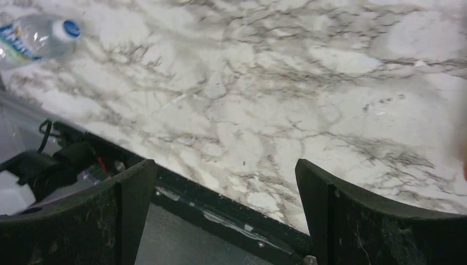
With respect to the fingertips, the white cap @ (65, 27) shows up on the left side of the frame.
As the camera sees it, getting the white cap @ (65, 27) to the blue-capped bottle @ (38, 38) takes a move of 4.5 centimetres to the left, 1.3 centimetres down and 0.6 centimetres forward.
